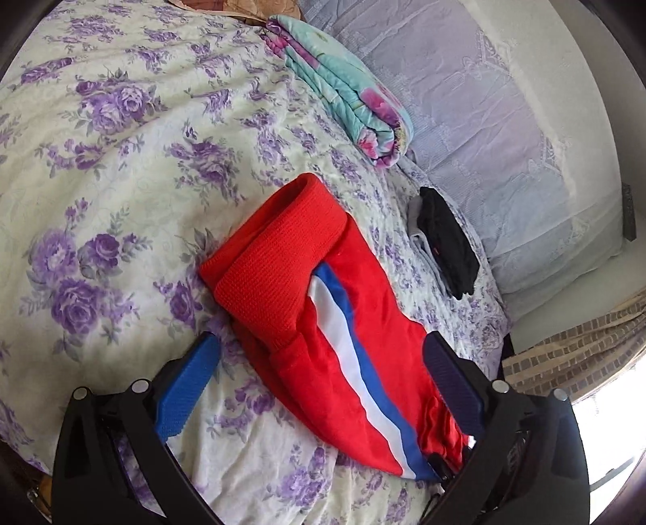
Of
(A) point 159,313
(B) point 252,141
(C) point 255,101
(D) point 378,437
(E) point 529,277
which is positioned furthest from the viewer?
(E) point 529,277

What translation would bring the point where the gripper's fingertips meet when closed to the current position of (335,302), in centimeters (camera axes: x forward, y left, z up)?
(0.0, -0.8, 1.5)

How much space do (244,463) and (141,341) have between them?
2.69 inches

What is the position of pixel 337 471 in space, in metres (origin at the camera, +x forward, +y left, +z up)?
(0.130, -0.012, -0.144)

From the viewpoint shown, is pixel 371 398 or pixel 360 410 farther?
pixel 371 398

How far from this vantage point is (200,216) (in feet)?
0.382

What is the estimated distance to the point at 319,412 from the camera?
99mm

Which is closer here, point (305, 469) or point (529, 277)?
point (305, 469)

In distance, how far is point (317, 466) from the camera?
0.111 meters

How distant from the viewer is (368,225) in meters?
0.304

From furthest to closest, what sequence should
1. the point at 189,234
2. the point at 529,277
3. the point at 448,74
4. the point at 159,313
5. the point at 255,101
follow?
1. the point at 529,277
2. the point at 448,74
3. the point at 255,101
4. the point at 189,234
5. the point at 159,313

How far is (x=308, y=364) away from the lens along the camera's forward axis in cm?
9.6

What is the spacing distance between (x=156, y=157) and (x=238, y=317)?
0.311 ft

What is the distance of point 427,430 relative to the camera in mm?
229

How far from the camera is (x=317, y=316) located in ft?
0.408

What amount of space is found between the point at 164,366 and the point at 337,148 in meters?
0.360

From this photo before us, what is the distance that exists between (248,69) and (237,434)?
364mm

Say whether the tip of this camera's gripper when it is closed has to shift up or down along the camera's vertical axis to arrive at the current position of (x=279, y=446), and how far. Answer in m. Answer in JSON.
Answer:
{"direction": "down", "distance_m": 0.055}

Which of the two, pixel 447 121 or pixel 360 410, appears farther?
pixel 447 121

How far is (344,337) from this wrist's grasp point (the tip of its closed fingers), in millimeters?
16

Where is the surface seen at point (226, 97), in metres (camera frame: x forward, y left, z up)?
(0.171, 0.083, 0.148)

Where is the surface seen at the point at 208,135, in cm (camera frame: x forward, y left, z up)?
(14.2, 7.7, 8.9)

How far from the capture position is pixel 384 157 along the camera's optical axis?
1.529 feet

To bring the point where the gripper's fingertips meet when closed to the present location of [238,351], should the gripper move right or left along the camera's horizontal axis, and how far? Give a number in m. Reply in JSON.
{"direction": "left", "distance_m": 0.038}

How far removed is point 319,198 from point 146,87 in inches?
5.73

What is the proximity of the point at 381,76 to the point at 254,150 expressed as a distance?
761 millimetres

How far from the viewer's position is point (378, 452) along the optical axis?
0.143 m
